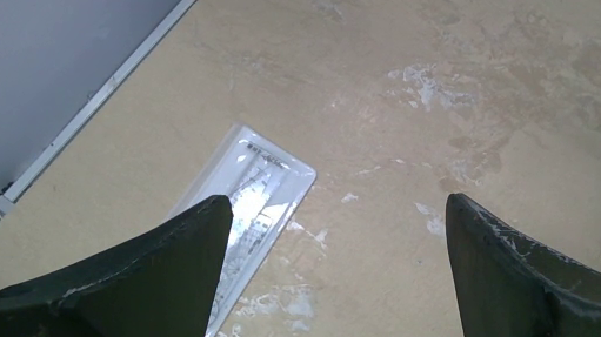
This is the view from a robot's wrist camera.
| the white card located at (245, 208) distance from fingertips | 23.0 centimeters |
